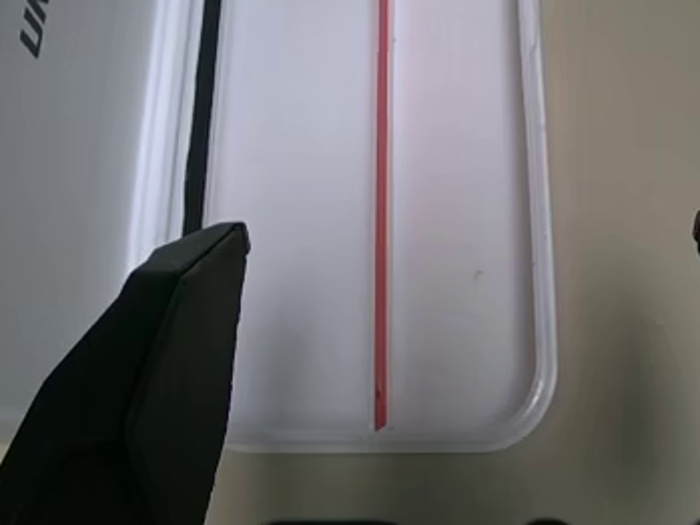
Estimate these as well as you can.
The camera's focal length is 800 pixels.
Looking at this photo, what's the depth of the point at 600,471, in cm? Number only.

16.5

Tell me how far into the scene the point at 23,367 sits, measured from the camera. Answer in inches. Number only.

5.8

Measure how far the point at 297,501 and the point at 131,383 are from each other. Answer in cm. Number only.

10.2

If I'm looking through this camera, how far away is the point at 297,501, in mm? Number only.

179

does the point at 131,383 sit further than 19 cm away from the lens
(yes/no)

No

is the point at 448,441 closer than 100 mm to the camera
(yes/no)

No

